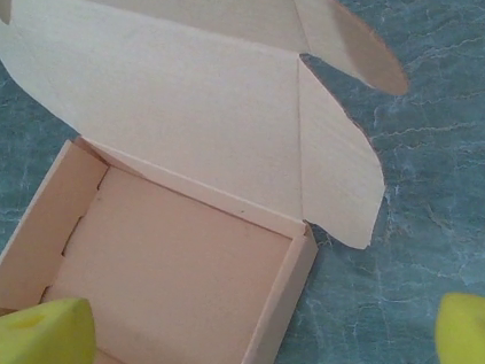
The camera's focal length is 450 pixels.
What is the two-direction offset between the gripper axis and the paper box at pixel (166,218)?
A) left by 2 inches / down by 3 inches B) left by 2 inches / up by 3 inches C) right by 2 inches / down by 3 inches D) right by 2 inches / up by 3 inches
A) left by 2 inches / down by 3 inches
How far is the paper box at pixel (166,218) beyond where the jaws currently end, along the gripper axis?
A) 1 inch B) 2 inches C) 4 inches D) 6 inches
D) 6 inches
